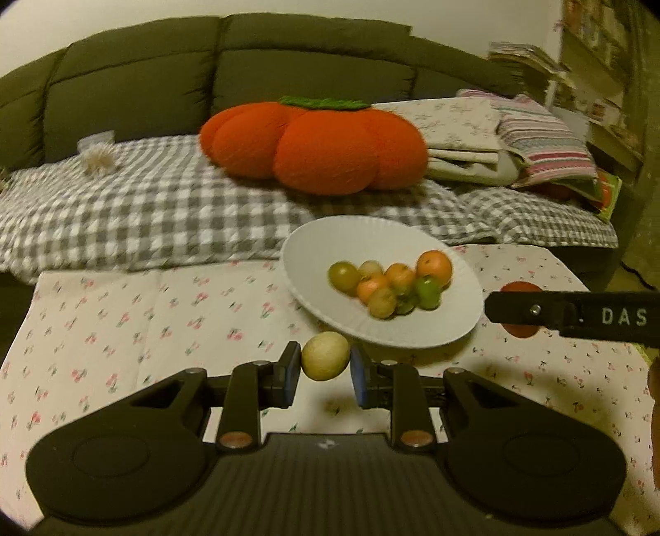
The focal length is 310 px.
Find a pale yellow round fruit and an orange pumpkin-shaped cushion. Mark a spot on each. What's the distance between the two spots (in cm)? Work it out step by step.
Pale yellow round fruit: at (326, 352), depth: about 13.9 cm
Orange pumpkin-shaped cushion: at (317, 147), depth: about 33.0 cm
Offset across the image: about 18.2 cm
Depth offset = 33.0 - 13.9 = 19.1 cm
Straight-line distance = sqrt(offset across the image^2 + depth offset^2) = sqrt(18.2^2 + 19.1^2) = 26.4 cm
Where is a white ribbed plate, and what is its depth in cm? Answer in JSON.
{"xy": [356, 239], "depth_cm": 36.3}
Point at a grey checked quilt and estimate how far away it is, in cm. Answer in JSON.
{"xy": [168, 209], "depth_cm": 32.9}
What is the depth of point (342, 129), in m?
0.348
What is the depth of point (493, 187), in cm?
56.1
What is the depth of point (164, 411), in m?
0.064
